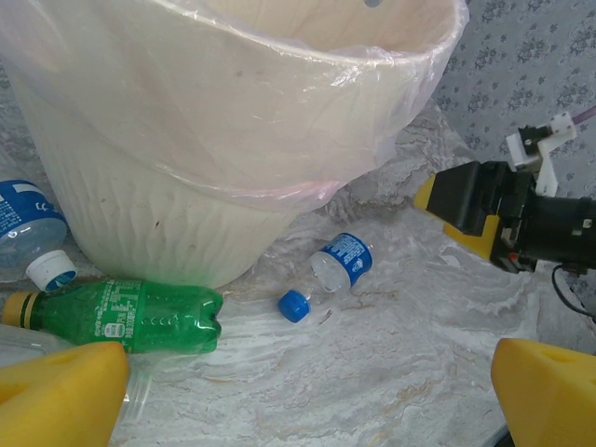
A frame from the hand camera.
What sideways direction in this view does the green bottle @ x=143, y=316 need to be moved for it to be in line with the gripper?
=> right
Horizontally, is the gripper to the left or right of the bin @ x=193, y=123 in the frame?
=> right
Moving the green bottle @ x=143, y=316 so it sits at the bin @ x=193, y=123: farther from the camera, or closer to the camera?
=> closer
